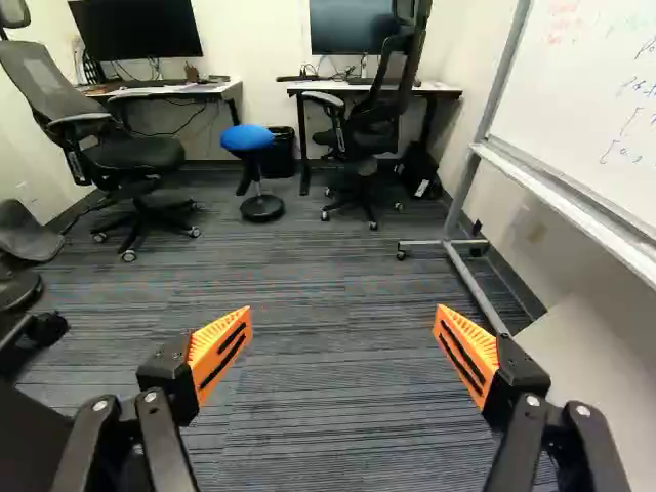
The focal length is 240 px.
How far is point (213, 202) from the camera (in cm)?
202.2
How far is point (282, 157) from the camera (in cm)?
226.9
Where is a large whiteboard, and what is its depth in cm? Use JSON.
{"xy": [577, 108], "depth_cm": 65.2}
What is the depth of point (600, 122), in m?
0.595
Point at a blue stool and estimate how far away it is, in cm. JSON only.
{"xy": [247, 142], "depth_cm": 140.7}
